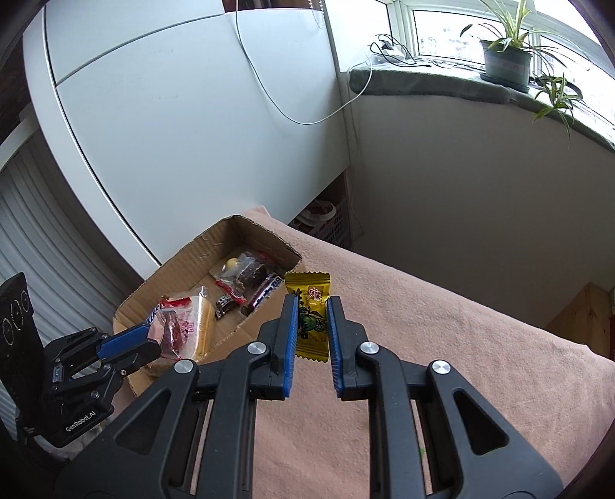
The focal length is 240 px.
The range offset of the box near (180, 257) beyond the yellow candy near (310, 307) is 0.20 meters.
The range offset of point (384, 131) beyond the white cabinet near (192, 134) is 0.26 meters.
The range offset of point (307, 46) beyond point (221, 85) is 0.10 meters.
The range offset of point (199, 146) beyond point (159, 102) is 0.09 meters.
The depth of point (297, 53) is 0.41 meters.
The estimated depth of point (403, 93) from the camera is 0.47 meters.
